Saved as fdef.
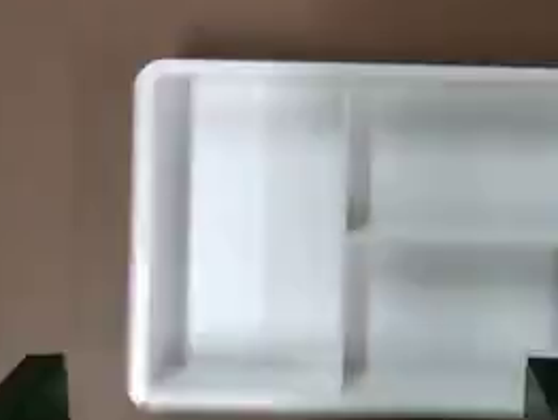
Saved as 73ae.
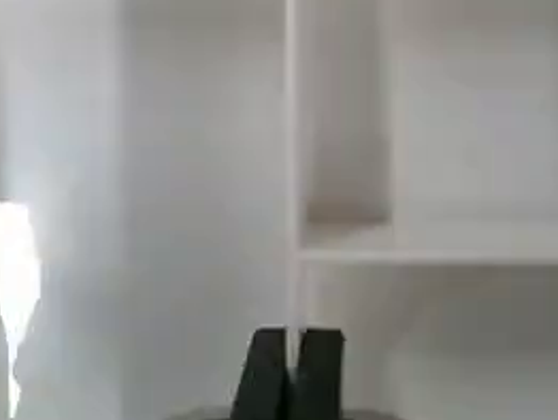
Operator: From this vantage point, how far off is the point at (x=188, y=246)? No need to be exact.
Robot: ~177 millimeters
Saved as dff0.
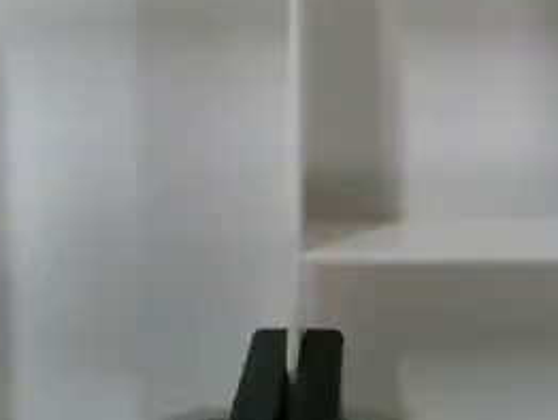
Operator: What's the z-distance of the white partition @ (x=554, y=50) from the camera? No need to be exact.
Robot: ~170 millimeters
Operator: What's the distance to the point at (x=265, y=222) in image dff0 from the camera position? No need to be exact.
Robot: ~177 millimeters
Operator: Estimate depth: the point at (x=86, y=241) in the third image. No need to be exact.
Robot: ~178 millimeters
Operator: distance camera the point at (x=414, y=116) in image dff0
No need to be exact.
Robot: ~174 millimeters
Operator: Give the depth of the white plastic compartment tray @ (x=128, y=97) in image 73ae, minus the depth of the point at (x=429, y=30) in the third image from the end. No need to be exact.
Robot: -195 millimeters
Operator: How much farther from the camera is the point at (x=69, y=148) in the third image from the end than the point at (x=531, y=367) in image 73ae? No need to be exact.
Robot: 205 millimeters
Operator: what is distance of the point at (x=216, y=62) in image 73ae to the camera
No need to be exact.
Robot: ~172 millimeters
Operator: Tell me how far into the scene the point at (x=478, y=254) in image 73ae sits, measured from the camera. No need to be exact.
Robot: ~169 millimeters
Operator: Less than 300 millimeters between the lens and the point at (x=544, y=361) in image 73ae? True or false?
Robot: true
